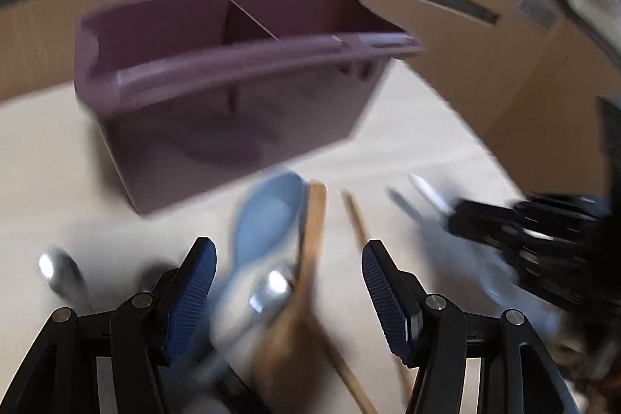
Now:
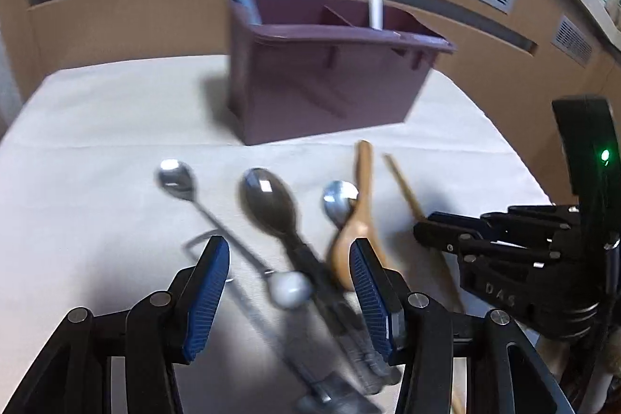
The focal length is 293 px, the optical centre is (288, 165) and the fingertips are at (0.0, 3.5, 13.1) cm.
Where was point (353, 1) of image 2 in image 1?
out of view
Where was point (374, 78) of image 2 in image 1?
[304, 101]
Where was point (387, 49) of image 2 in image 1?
[323, 67]
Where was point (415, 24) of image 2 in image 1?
[361, 16]
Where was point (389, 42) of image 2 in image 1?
[323, 61]
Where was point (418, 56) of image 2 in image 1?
[366, 67]
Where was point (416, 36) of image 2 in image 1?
[363, 37]
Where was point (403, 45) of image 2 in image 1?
[344, 61]
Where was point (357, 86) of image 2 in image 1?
[282, 114]
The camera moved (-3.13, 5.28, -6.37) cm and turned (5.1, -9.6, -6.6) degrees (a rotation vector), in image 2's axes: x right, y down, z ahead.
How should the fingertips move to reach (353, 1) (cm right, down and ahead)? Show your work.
In image 1: out of view, so can't triangulate
Depth ≈ 24.0 cm
Right of the camera ≈ 6.2 cm
Down from the camera ≈ -15.4 cm
Offset = (right, down, depth) - fingertips = (6.2, -15.4, 24.0) - (0.0, 3.5, 13.1) = (6.2, -18.9, 10.9) cm
Is that point where the fingertips would close? no
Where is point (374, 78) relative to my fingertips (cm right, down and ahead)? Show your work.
In image 1: (304, 101)
Lens distortion: too large to triangulate
Depth ≈ 22.0 cm
Right of the camera ≈ 6.9 cm
Down from the camera ≈ -6.9 cm
Offset = (right, down, depth) - fingertips = (6.9, -6.9, 22.0) - (0.0, 3.5, 13.1) = (6.9, -10.4, 8.9) cm
Is that point where the fingertips would close? no
